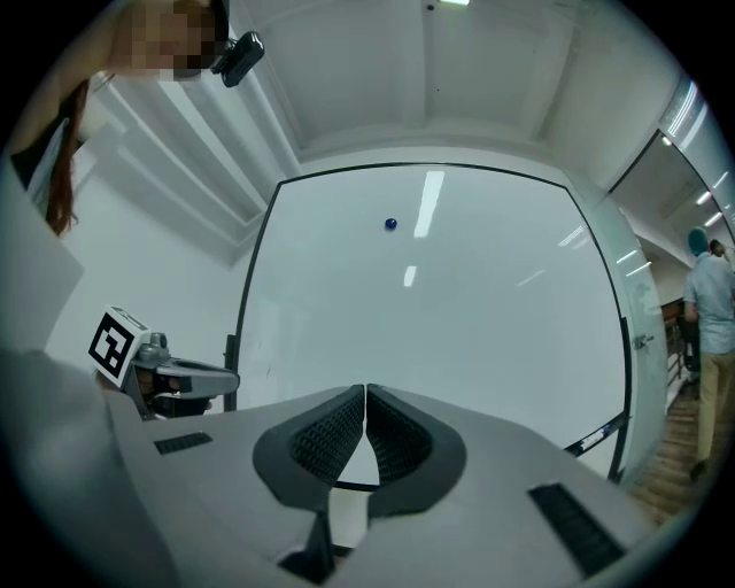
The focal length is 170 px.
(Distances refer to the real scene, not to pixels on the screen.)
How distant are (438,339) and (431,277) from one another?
134 mm

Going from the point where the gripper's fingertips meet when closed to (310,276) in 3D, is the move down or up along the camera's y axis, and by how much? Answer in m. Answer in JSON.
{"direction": "up", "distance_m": 0.105}

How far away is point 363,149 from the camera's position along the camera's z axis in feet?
4.349

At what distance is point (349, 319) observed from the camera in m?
0.366

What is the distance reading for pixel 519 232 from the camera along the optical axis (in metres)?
0.372

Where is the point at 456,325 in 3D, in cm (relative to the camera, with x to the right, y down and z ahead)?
(18.2, 5.7, 33.1)

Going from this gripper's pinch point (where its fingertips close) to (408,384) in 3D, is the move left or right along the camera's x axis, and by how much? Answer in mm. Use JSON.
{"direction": "right", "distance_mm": 86}

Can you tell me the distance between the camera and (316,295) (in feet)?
1.290

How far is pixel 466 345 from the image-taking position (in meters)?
0.316

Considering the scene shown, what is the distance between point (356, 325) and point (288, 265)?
0.243 meters

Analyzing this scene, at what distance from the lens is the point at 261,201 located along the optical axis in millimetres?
993

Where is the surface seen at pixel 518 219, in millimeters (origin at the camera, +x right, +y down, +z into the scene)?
(436, -225, 383)

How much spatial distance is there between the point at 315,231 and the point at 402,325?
0.340m

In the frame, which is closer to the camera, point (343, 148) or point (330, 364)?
point (330, 364)

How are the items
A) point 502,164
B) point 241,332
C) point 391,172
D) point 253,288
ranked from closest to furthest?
point 241,332, point 253,288, point 391,172, point 502,164

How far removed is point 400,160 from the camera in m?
0.982

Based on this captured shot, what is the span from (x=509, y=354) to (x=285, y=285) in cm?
53.9

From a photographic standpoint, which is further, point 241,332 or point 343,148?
point 343,148

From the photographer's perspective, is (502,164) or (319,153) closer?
(502,164)

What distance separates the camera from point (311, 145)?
1489mm

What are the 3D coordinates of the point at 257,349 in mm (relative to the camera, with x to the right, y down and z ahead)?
(-268, 127, 375)

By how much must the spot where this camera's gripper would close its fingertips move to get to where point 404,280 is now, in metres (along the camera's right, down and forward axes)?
(0.089, -0.090, 0.268)

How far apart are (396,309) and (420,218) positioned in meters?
0.251

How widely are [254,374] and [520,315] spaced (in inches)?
24.98

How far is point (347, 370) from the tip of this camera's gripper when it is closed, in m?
0.249

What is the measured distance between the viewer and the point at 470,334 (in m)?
0.321

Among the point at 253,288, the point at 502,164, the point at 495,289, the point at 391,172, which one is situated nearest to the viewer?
the point at 495,289
